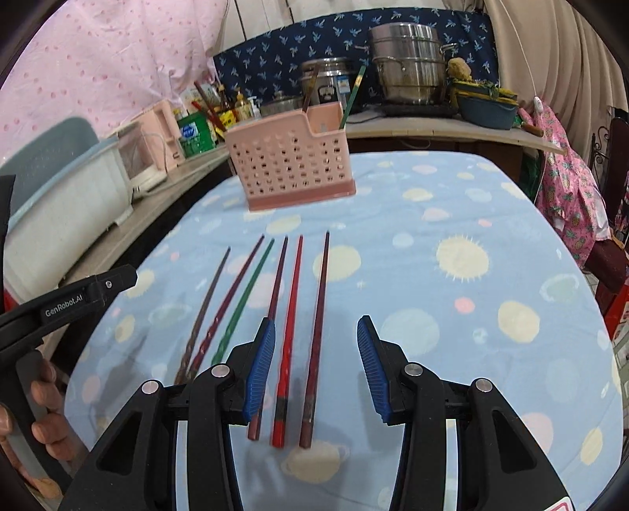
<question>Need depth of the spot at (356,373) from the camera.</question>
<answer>16.6 cm.</answer>
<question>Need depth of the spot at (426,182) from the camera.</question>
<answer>35.4 cm.</answer>
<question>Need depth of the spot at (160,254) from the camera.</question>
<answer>37.0 cm.</answer>
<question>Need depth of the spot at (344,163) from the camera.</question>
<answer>34.2 cm.</answer>
